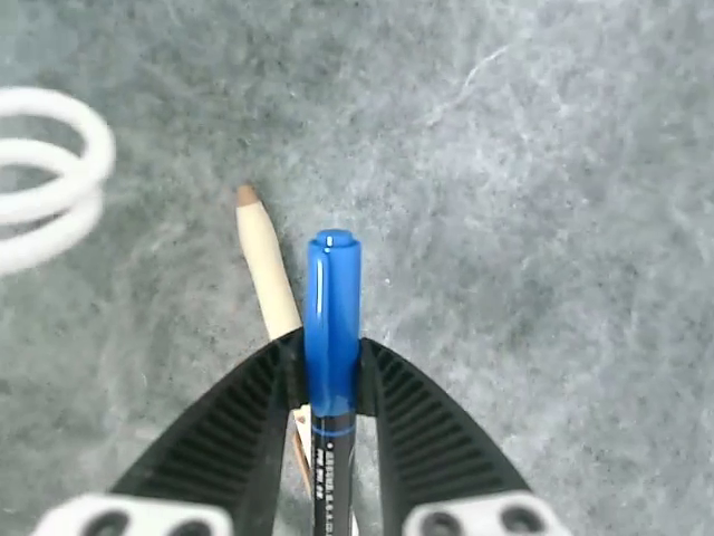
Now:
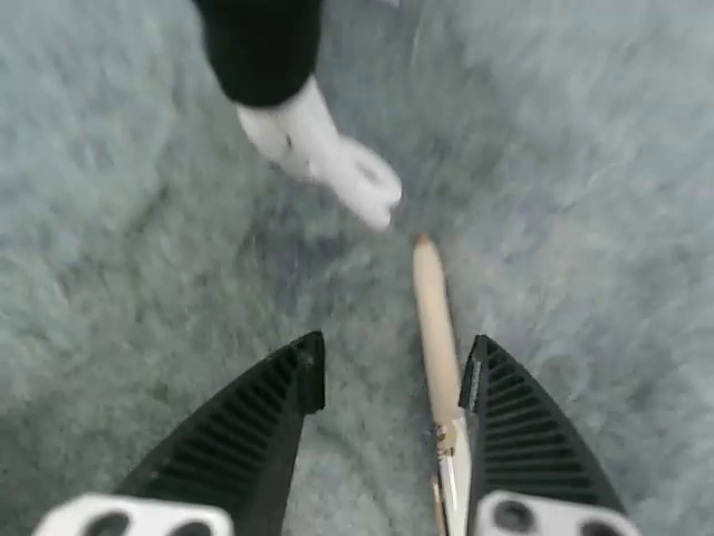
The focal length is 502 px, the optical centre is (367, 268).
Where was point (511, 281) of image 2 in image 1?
[365, 230]
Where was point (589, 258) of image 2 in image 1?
[463, 189]
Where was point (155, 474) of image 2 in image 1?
on the gripper
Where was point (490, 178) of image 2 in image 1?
[331, 93]
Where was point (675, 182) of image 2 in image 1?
[588, 66]
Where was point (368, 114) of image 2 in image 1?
[147, 14]
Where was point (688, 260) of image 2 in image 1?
[592, 176]
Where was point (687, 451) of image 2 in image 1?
[563, 386]
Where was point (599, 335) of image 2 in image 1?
[471, 280]
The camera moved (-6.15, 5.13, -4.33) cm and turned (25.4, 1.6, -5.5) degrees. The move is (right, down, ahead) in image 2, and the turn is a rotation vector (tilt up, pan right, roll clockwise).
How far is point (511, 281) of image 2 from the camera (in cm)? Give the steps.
Match in image 1: (365, 230)
Lens distortion: small
Without the rotation = (365, 230) rotated by (-25.4, -1.6, 5.5) degrees = (343, 460)
Parallax in y = 460 - 281 = 179 px
Pixels from centre = 460 - 268 = 192 px
Depth = (focal length × move down - pixels from centre × move ahead) / parallax = (502 × 5.13 - 192 × (-4.33)) / 179 = (2575.26 - (-831.36)) / 179 = 3406.62 / 179 = 19.0 cm
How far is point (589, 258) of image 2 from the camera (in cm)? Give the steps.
Match in image 1: (463, 189)
Lens distortion: small
Without the rotation = (463, 189) rotated by (-25.4, -1.6, 5.5) degrees = (448, 425)
Parallax in y = 425 - 258 = 167 px
Pixels from centre = 425 - 268 = 157 px
Depth = (focal length × move down - pixels from centre × move ahead) / parallax = (502 × 5.13 - 157 × (-4.33)) / 167 = (2575.26 - (-679.81)) / 167 = 3255.07 / 167 = 19.5 cm
